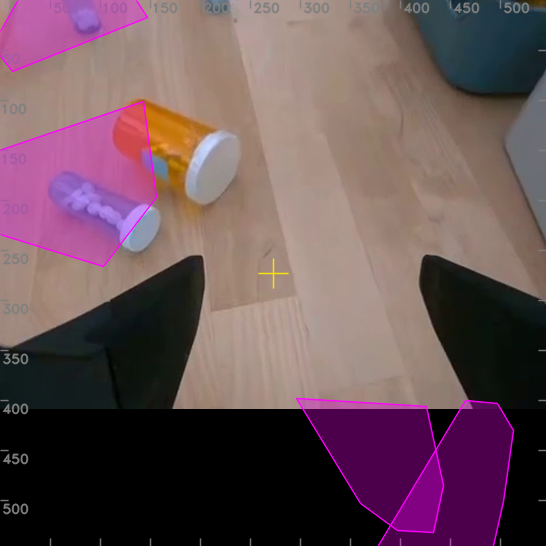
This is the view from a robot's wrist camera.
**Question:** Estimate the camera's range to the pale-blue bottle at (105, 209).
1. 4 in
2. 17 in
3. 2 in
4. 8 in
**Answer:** 4.

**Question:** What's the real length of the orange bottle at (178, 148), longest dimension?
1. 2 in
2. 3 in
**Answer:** 2.

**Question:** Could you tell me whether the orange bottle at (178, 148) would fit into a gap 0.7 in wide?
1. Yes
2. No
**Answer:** 2.

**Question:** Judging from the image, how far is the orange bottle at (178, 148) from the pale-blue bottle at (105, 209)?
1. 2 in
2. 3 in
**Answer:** 1.

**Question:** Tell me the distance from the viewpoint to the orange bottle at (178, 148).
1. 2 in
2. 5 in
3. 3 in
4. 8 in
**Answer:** 4.

